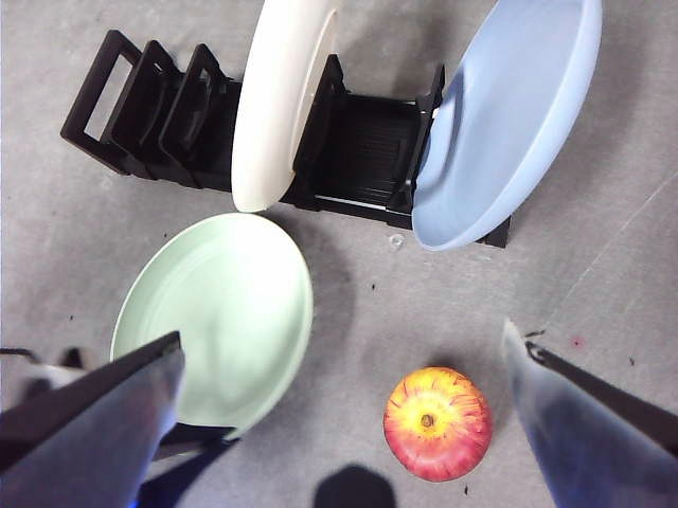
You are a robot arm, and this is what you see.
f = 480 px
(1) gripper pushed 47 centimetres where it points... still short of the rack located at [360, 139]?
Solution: No
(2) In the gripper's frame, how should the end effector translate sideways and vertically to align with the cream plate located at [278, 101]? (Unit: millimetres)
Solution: Left: 40 millimetres / up: 54 millimetres
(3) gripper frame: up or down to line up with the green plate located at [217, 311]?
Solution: Down
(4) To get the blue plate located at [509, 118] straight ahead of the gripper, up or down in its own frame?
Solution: Up
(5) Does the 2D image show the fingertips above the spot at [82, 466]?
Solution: Yes
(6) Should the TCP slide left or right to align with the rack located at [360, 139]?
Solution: Right
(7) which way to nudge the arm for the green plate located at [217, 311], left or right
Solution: Left
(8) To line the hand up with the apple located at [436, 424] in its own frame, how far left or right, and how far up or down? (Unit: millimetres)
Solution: Right: 57 millimetres / down: 138 millimetres
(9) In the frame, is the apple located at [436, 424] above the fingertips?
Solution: No
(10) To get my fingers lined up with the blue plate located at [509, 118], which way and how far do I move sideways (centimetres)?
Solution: Right: 10.6 centimetres
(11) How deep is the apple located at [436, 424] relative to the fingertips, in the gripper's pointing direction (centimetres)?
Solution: ~12.6 centimetres
